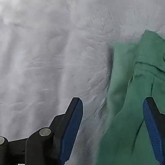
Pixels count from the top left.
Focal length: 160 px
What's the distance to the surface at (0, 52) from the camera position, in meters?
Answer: 0.226 m
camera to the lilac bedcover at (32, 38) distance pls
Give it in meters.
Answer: 0.212 m
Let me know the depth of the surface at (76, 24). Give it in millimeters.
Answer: 193 mm
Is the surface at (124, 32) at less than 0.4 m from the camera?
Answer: yes
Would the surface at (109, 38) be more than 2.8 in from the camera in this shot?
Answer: yes
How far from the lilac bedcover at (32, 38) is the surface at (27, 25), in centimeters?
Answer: 3.0 cm
